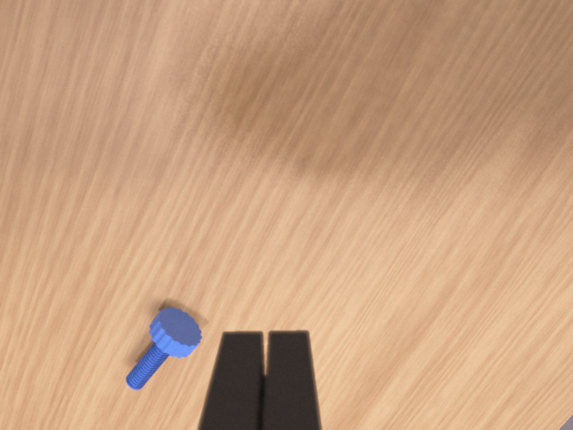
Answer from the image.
Prompt: Estimate the distance from the camera to point 115,106. Use centimetres. Digits only.
Response: 17.6

Prompt: Is point 176,64 farther from the camera than point 192,244?
Response: no

Prompt: Which is closer to the camera if you compare point 149,382 and the bolt at pixel 168,339?
Response: bolt at pixel 168,339

Prompt: Say the depth of point 440,227. Use centimetres. Digits only.
Response: 19.8

Prompt: What distance separates point 176,64 from the bolt at pixel 168,339 in centimetres? Digits only.
Response: 9.6

Prompt: I need the actual distance from point 192,244 to point 303,167, not the on-screen one. Use centimetres. Digits only.
Response: 5.0

